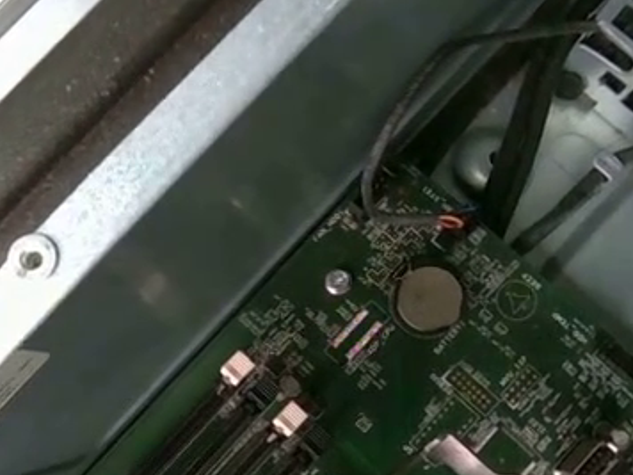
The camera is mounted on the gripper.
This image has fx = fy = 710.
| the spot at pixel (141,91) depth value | 2.8 inches |
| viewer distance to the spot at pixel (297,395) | 8.3 inches |
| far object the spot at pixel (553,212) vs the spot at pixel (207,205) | The spot at pixel (553,212) |
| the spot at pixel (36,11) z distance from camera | 10.1 inches |
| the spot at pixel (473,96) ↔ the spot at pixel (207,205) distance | 5.8 inches |
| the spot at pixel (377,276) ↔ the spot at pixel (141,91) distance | 6.1 inches |
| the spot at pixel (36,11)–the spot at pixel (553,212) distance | 7.7 inches |
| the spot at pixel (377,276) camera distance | 8.6 inches |
